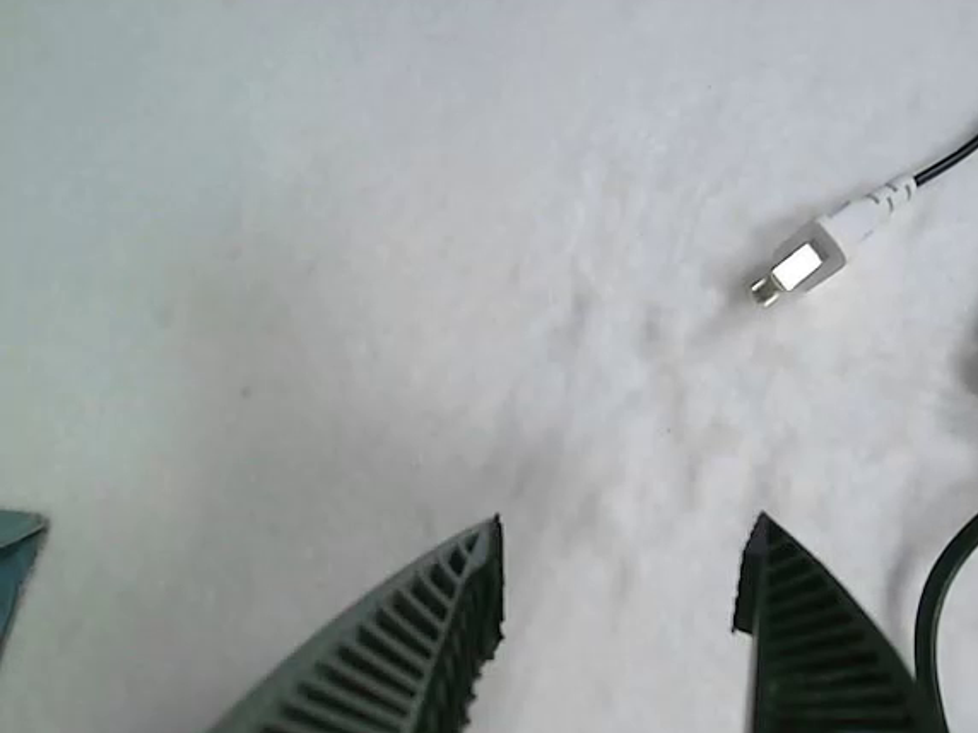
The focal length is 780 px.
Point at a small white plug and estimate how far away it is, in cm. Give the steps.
Location: (818, 250)
Edge pixels: (754, 298), (913, 179)
Span in the image = √((913 − 754)² + (298 − 179)²) = 199 px
Actual span ≈ 4.6 cm
Depth = focal length × actual span ÷ span in the image = 780 × 4.6 ÷ 199 = 18.0 cm
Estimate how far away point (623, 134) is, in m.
0.199
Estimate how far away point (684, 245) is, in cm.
18.8
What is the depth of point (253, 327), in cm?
19.3
